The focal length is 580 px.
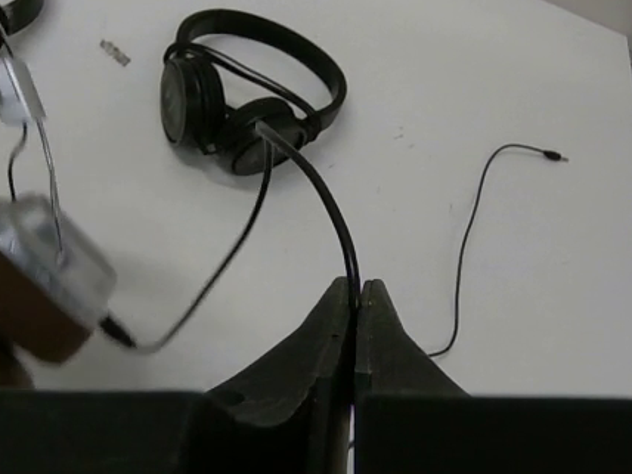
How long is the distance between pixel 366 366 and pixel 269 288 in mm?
362

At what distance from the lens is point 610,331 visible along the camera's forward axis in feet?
1.672

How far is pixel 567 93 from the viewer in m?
0.637

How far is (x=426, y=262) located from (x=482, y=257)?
0.057 metres

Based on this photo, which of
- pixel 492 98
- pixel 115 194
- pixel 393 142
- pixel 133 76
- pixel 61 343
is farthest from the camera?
pixel 492 98

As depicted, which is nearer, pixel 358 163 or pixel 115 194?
pixel 115 194

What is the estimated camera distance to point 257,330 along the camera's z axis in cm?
43.1

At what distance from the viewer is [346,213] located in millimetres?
493

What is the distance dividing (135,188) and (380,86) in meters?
0.253

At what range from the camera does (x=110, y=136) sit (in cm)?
46.9

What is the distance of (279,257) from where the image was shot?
0.460 meters

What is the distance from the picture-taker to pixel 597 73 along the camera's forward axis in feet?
2.196

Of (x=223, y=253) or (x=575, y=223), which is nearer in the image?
(x=223, y=253)

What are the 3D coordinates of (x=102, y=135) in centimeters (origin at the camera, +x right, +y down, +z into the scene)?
(-16.5, -8.0, 46.8)

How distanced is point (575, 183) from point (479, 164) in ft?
0.373

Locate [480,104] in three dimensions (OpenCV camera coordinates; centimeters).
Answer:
(17.3, -14.0, 59.1)

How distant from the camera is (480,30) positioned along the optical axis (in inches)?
25.32

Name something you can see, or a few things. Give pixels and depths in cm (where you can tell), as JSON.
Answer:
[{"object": "silver earcup", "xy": [36, 256], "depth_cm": 24.9}, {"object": "thin black cable", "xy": [334, 214]}]
